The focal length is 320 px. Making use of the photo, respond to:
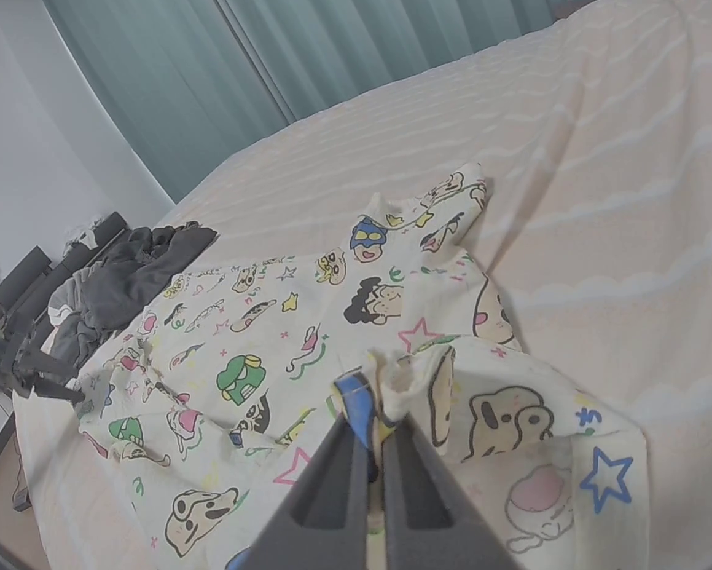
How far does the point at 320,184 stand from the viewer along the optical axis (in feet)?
1.778

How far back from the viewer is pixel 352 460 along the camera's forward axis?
0.072 meters

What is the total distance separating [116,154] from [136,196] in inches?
15.10

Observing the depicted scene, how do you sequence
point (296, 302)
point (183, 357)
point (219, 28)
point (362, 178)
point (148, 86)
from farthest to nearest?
point (148, 86) > point (219, 28) > point (362, 178) > point (183, 357) > point (296, 302)

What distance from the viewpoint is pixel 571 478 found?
118 mm

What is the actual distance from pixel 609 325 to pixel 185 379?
36.3cm

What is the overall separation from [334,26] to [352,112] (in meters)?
0.687

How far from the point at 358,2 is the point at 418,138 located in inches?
45.43

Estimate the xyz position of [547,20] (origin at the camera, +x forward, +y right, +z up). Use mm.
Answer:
(941, 827, 1104)

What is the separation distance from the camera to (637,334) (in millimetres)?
135

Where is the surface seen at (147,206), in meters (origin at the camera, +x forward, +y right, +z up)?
(2.340, -1.762, 0.605)

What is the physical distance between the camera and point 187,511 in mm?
175

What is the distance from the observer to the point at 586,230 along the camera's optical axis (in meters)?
0.199

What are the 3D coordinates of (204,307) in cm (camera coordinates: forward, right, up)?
(40.6, -20.2, -3.4)

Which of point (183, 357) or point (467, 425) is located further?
point (183, 357)

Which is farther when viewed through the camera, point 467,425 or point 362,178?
point 362,178

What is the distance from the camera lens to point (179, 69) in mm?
1561

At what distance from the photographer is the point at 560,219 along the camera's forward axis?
221 millimetres

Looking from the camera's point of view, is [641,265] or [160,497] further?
[160,497]

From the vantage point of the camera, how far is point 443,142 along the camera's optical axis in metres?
0.431

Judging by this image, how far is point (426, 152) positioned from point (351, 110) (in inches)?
26.67

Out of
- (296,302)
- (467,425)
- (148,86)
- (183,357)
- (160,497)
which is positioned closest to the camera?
(467,425)

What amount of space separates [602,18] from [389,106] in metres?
0.561
